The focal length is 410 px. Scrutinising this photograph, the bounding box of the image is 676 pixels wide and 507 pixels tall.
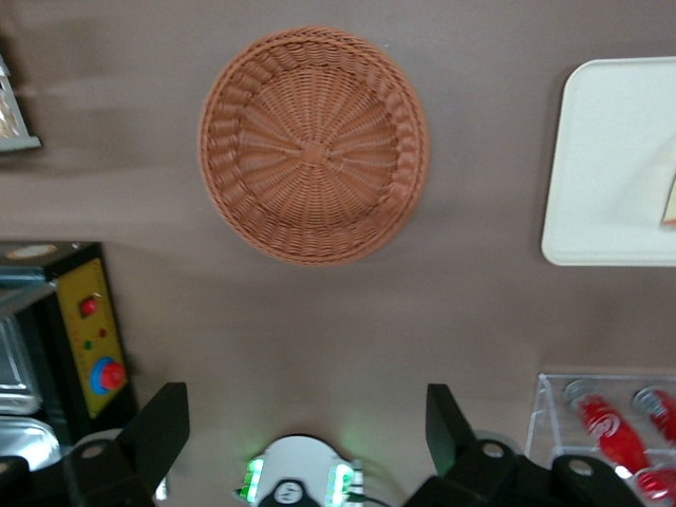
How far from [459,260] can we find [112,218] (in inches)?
20.83

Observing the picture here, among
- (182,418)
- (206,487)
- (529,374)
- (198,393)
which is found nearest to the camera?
(182,418)

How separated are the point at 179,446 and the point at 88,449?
0.039m

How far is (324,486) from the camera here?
669 mm

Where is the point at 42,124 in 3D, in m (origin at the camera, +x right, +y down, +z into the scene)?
(-0.429, -0.194, 0.586)

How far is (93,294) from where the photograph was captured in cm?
61.8

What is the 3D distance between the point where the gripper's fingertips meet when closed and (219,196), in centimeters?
43.3

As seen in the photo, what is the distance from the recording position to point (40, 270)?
528 millimetres

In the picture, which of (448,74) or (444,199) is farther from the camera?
(444,199)

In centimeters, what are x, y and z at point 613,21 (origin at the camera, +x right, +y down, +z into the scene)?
(32.3, -28.2, 48.5)

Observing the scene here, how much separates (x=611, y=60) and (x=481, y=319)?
0.376 m

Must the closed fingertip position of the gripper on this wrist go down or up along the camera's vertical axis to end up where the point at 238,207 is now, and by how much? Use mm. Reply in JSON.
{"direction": "up", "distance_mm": 123}

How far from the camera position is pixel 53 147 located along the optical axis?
0.596 meters

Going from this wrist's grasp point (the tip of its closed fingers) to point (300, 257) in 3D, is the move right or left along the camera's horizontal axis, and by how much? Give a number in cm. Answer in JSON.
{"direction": "left", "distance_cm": 4.3}

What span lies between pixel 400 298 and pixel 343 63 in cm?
33.7

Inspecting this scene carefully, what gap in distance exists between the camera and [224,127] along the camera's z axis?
0.532m

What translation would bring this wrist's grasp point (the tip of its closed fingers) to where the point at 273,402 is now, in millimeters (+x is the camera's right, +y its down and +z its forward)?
(-106, 198, 549)

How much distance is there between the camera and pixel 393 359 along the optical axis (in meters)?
0.663

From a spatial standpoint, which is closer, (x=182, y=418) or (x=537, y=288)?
(x=182, y=418)

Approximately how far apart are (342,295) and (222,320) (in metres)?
0.204

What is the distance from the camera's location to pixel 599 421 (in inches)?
21.75

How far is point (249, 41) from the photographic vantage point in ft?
1.729

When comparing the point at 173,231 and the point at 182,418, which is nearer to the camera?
the point at 182,418

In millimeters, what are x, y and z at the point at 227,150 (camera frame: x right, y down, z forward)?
(-153, -146, 551)

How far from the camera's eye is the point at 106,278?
65.9 centimetres

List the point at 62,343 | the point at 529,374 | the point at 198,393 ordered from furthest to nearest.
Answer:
1. the point at 198,393
2. the point at 529,374
3. the point at 62,343

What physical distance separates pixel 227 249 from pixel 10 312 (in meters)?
0.272
